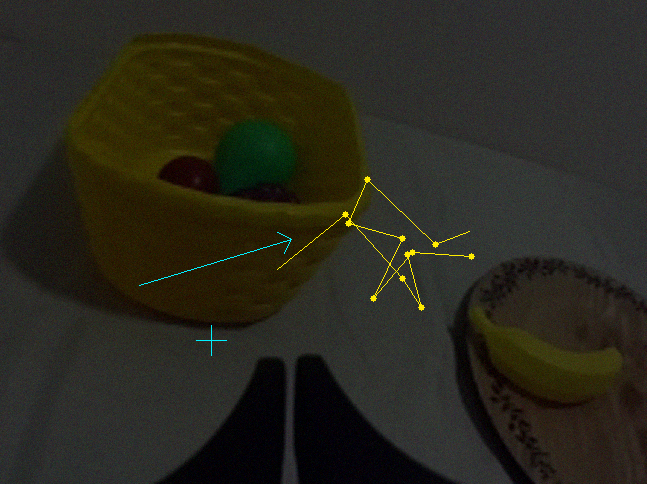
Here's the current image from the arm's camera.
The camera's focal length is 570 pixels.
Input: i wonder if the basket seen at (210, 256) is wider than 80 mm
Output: yes
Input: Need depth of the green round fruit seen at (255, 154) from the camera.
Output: 425 mm
